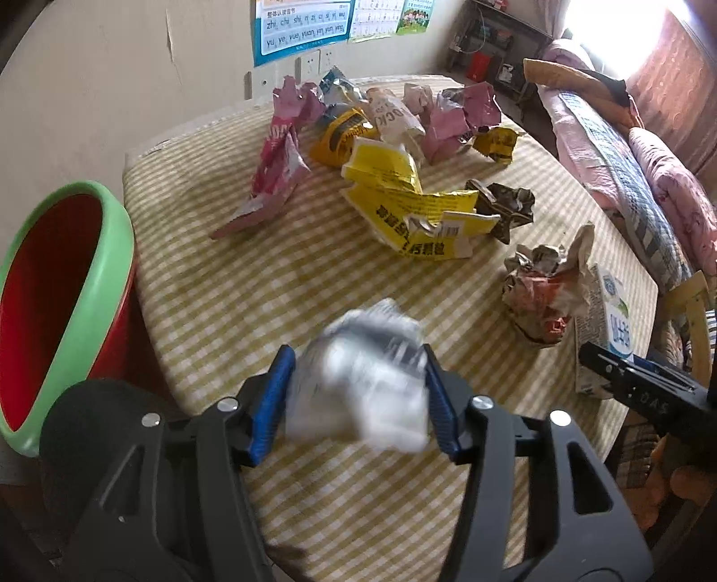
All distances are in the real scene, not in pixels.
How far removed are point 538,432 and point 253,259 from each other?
172 millimetres

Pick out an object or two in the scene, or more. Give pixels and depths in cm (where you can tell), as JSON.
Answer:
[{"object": "red bin", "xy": [103, 286]}, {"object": "tabletop", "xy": [268, 286], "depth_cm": 15.9}, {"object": "crumpled grey-and-white wrapper", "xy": [358, 384], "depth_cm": 8.3}, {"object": "bed", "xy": [628, 178]}, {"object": "poster", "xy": [300, 27]}, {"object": "pink wrapper", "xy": [278, 170]}]

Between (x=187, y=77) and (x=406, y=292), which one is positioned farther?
(x=187, y=77)

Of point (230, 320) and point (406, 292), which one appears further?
point (406, 292)

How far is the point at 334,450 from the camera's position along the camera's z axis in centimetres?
12.5

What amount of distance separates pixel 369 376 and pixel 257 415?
38mm

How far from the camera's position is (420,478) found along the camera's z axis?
12.3 cm

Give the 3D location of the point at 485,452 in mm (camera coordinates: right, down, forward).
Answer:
(32, 43, 54)

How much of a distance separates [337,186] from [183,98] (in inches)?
16.71

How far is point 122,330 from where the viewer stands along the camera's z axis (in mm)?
122

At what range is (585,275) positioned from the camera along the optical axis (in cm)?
11.7

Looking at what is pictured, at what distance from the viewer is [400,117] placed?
20.0 cm

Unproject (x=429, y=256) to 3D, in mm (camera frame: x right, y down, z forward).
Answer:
(51, -18, 187)

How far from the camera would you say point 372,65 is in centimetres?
84.7

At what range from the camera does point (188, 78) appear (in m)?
0.324

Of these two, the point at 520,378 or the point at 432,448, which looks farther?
the point at 520,378

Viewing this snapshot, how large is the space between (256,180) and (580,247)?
221 mm

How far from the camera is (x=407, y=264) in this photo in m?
0.185
